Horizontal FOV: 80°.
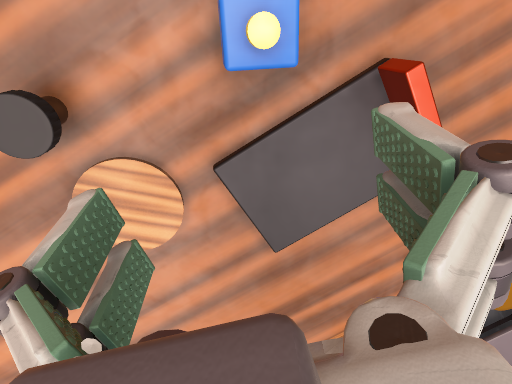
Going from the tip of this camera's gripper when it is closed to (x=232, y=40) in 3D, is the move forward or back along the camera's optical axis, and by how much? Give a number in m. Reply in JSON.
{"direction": "forward", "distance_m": 0.076}

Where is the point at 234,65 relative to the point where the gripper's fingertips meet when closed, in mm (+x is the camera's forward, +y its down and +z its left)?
(83, -94, 12)

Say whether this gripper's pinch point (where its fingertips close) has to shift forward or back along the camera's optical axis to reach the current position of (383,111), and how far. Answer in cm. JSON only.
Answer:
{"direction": "back", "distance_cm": 2.6}

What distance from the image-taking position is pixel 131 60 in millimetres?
240

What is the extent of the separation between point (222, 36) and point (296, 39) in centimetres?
5.2

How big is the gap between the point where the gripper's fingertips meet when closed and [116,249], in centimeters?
6.4

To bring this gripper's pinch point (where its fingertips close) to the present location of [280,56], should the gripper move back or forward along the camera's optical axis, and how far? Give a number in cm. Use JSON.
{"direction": "forward", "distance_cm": 8.5}

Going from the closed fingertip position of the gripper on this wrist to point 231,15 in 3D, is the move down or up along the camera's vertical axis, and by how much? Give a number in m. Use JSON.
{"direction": "up", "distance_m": 0.121}

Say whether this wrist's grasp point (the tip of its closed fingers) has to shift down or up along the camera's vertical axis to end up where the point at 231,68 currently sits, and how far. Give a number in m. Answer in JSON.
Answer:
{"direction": "up", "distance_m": 0.092}

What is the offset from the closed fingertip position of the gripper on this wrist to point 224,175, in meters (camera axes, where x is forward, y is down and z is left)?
(0.145, -0.018, 0.025)

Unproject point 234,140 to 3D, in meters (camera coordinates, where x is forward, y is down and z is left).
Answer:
(0.280, -0.047, 0.020)

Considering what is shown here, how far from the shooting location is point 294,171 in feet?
0.95

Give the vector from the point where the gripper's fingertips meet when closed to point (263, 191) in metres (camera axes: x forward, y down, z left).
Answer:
(0.158, -0.004, -0.011)

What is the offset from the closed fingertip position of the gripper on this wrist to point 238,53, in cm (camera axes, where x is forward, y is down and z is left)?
(8.0, -10.1, 0.9)

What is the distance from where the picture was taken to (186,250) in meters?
0.33

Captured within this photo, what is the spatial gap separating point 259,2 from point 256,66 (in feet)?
0.13

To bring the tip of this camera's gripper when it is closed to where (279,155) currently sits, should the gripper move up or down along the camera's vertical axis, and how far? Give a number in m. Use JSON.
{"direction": "up", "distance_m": 0.036}

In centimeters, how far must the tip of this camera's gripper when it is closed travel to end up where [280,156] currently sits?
15.1

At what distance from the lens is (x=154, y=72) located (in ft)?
0.81

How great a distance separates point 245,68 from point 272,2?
4.5 cm
